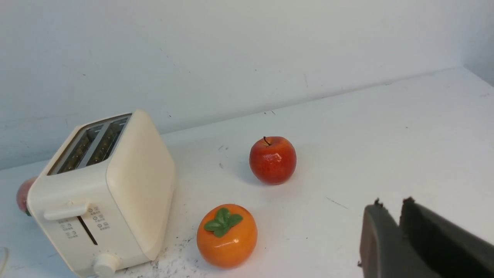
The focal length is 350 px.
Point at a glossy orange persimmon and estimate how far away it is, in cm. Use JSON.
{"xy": [227, 236], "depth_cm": 44.4}
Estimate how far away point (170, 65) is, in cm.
80.3
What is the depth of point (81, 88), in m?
0.841
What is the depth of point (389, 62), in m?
0.791
